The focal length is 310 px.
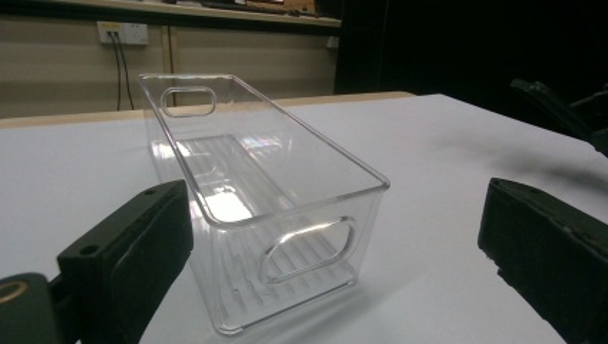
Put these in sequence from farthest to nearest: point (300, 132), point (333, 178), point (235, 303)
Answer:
point (300, 132) > point (333, 178) > point (235, 303)

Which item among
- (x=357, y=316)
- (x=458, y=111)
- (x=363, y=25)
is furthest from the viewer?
(x=363, y=25)

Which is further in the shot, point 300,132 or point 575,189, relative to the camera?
point 575,189

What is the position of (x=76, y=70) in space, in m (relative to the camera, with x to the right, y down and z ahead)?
(-0.899, -0.399, 1.216)

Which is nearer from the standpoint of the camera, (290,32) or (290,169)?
(290,169)

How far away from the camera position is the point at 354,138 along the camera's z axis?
1.404 feet

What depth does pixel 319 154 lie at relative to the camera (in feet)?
0.726

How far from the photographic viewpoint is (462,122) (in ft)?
1.811

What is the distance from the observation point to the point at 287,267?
0.203m

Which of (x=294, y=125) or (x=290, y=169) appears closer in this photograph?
(x=294, y=125)

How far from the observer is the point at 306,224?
0.493 feet

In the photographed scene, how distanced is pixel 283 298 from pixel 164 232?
112 mm

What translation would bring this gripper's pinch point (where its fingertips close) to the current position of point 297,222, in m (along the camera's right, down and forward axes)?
(-0.013, 0.017, 0.034)

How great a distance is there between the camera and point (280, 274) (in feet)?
0.528

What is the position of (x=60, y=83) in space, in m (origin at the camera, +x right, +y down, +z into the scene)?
(-0.954, -0.345, 1.207)

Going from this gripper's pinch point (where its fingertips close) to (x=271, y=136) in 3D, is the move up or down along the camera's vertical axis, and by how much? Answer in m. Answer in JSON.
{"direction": "up", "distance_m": 0.039}

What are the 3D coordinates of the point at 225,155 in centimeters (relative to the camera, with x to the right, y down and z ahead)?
(-8.6, -1.8, 34.0)

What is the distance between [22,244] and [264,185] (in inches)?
7.02

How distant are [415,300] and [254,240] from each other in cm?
12.0

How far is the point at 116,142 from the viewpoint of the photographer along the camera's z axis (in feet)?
1.115

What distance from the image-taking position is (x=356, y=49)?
4.912ft

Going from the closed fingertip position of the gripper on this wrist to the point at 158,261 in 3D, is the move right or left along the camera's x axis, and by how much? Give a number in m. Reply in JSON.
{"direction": "left", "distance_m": 0.045}

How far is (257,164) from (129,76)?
4.267 ft

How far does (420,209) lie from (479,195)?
3.41 inches

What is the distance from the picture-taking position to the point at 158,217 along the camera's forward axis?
0.075 m

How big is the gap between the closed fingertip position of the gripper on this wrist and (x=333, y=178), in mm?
100

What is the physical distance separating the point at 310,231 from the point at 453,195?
226 millimetres
